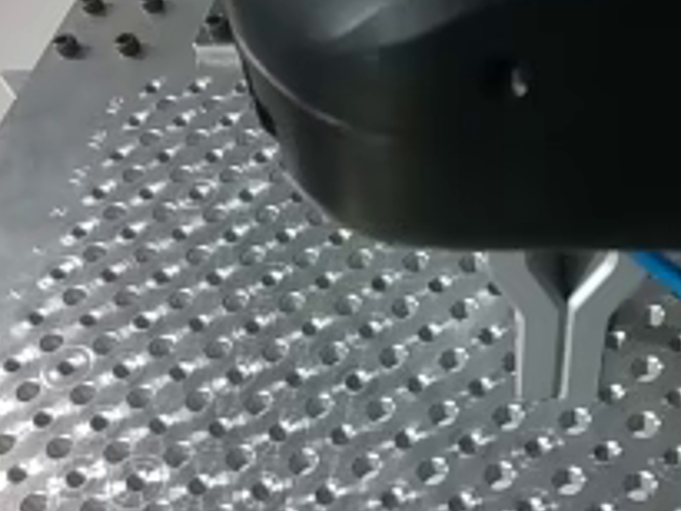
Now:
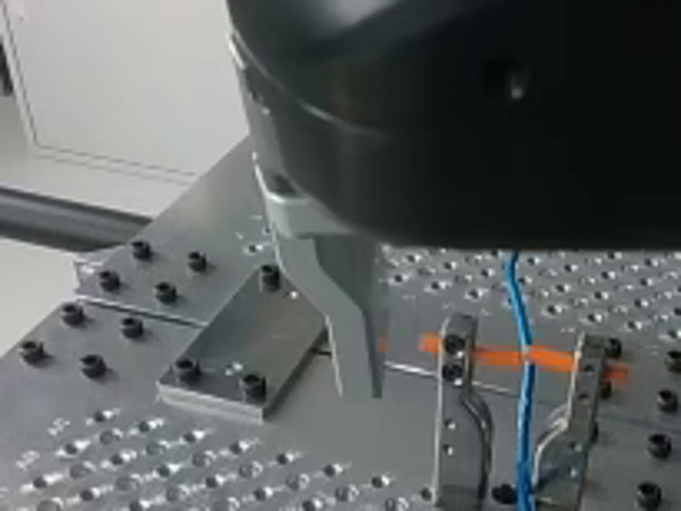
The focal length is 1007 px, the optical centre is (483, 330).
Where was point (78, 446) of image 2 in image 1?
[139, 118]
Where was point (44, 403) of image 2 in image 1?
[94, 88]
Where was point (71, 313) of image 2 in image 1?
[89, 2]
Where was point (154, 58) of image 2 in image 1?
out of view
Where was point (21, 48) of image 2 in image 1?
out of view
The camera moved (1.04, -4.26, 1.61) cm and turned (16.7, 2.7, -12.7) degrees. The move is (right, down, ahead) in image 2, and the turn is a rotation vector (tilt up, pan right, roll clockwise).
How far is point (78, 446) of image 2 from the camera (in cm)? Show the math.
Same point in image 1: (139, 118)
Lens distortion: small
Without the rotation = (139, 118) rotated by (-16.7, -2.7, 12.7) degrees = (118, 337)
Shift in y = 337 - 446 = -109 px
Pixels from centre = 337 - 330 = 7 px
Depth = (focal length · move down - pixels from centre · move ahead) / shift = (1007 · (-4.26) - 7 · 1.61) / (-109) = (-4289.82 - 11.27) / (-109) = -4301.09 / (-109) = 39.5 cm
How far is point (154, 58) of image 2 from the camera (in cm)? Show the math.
Same point in image 1: out of view, so can't triangulate
Depth ≈ 181.2 cm
